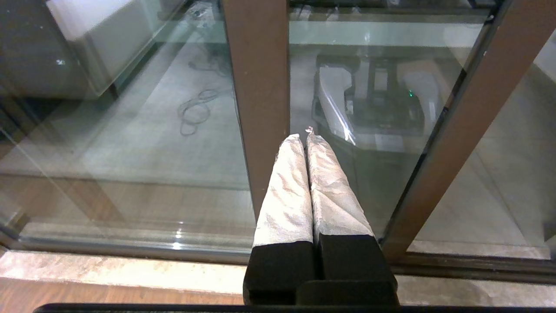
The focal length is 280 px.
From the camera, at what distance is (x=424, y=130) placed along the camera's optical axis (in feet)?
1.911

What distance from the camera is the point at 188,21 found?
44.1 cm

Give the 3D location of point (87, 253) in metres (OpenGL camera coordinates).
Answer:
(-0.732, -0.354, -1.067)

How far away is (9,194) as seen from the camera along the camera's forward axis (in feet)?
2.935

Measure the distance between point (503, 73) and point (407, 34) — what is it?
183 millimetres

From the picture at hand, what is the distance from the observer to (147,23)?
17.75 inches

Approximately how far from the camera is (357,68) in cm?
49.4

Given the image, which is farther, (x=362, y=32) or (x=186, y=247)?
(x=186, y=247)

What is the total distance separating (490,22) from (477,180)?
409 millimetres

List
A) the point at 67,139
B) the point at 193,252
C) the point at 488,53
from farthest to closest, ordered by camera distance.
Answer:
the point at 193,252 → the point at 67,139 → the point at 488,53

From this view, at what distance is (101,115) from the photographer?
61.1 centimetres

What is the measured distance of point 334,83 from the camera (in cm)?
51.8

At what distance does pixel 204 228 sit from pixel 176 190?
0.712 feet

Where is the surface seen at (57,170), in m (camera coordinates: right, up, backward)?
(-0.617, -0.026, -0.776)

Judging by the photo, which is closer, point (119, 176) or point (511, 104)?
point (511, 104)

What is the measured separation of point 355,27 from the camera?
442 millimetres

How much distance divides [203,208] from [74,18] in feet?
1.853

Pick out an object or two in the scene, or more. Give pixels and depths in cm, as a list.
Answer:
- brown post [260, 87]: 46.4 cm
